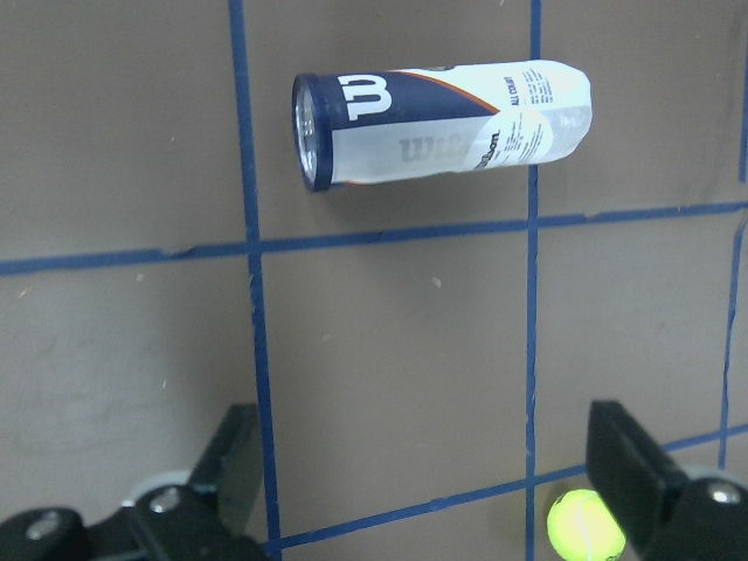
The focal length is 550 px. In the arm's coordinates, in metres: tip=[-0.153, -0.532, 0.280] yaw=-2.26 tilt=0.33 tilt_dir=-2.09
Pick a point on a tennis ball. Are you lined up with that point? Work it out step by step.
Tennis ball: pixel (582, 531)
Going straight down, the gripper lands at: (292, 279)
Gap right in the picture ≈ 0.234 m
Gap up in the picture ≈ -0.231 m
Picture right, in the arm's axes = (cos(yaw), sin(yaw)) = (cos(-2.26), sin(-2.26)) = (-0.636, -0.772)
Picture up, in the arm's axes = (-sin(yaw), cos(yaw)) = (0.772, -0.636)
Move = gap right · picture right + gap up · picture up = 0.234 · (-0.636, -0.772) + (-0.231) · (0.772, -0.636) = (-0.327, -0.034) m
Target = tip + move = (-0.153, -0.532) + (-0.327, -0.034) = (-0.480, -0.566) m
Length of the move = √((-0.327)² + (-0.034)²) = 0.329 m
Lined up (within 0.02 m)? 0.329 ≥ 0.02, so no
